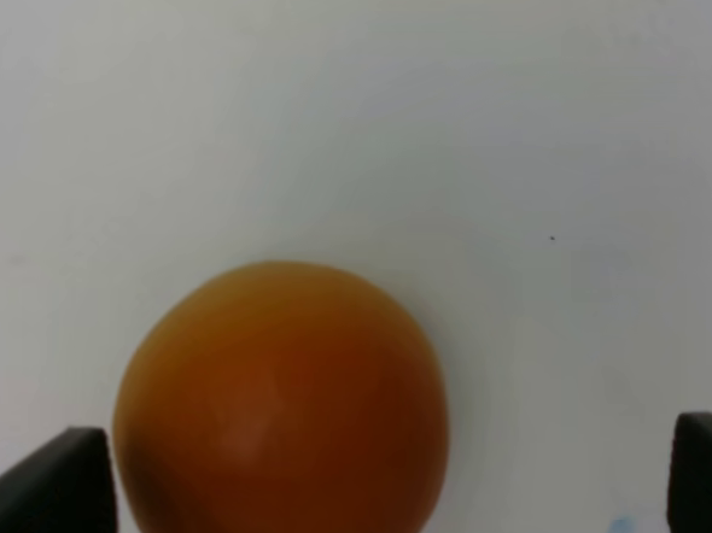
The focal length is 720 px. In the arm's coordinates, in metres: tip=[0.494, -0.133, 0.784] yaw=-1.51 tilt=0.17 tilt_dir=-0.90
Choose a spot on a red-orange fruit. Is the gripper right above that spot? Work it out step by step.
Red-orange fruit: at (281, 406)
Where the gripper would land: (390, 449)
Offset right in the picture ≈ -0.017 m
Offset up in the picture ≈ 0.009 m
Picture right, in the arm's axes = (cos(yaw), sin(yaw)) = (cos(-1.51), sin(-1.51)) = (0.061, -0.998)
Picture up, in the arm's axes = (-sin(yaw), cos(yaw)) = (0.998, 0.061)
Move = offset right * picture right + offset up * picture up = -0.017 * (0.061, -0.998) + 0.009 * (0.998, 0.061) = (0.008, 0.018) m
Target = tip + move = (0.494, -0.133) + (0.008, 0.018) = (0.502, -0.115) m
Length of the move = sqrt(0.008^2 + 0.018^2) = 0.01970 m
Lined up (within 0.02 m)? 0.01970 < 0.02, so yes
